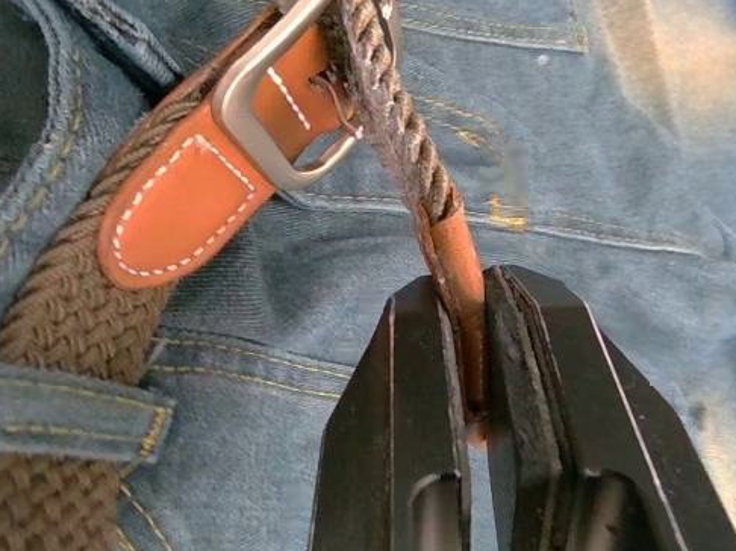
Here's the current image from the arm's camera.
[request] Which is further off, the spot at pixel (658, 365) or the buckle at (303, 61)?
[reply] The spot at pixel (658, 365).
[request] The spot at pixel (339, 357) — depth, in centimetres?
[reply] Approx. 13.8 cm.
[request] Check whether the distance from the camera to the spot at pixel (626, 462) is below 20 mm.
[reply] No.
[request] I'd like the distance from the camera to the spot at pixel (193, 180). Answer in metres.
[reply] Approx. 0.092 m.
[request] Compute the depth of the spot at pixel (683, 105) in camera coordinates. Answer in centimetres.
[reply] Approx. 26.4 cm.
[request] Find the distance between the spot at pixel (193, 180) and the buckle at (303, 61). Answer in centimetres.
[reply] Approx. 2.6 cm.
